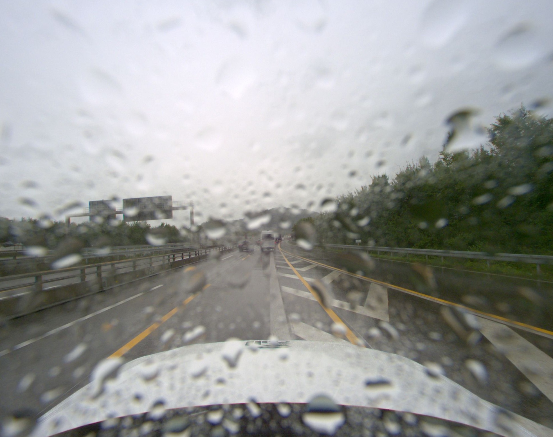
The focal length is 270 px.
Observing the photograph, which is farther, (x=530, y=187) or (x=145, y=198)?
(x=145, y=198)

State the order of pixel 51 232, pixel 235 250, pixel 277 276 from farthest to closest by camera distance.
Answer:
1. pixel 51 232
2. pixel 235 250
3. pixel 277 276

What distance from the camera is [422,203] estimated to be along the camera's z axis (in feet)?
74.0

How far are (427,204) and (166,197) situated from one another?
42.7 meters

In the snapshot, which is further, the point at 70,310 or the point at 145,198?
the point at 145,198

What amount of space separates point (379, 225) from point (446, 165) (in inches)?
385

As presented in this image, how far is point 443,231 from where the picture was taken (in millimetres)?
19779

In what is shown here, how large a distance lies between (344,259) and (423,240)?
7.36 metres

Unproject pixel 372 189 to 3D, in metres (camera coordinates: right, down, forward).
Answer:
(10.02, -2.97, 29.53)

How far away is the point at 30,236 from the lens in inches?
1682

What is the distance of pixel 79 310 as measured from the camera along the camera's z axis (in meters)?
7.27

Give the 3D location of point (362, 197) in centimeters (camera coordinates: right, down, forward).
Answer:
(947, -223, 3090)

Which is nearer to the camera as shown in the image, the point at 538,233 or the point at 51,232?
the point at 538,233

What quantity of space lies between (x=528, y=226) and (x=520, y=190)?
200cm

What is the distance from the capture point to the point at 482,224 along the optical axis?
17.1m

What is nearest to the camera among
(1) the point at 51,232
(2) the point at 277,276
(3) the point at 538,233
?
(2) the point at 277,276

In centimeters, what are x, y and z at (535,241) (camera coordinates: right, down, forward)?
(1270, 114, 1401)

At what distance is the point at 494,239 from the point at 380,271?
984 centimetres

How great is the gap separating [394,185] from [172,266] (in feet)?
66.7

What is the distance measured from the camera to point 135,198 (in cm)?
4913

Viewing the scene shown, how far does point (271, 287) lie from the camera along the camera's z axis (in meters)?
8.25

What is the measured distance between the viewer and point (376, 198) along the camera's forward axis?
28770 millimetres

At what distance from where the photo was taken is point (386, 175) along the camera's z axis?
2865cm
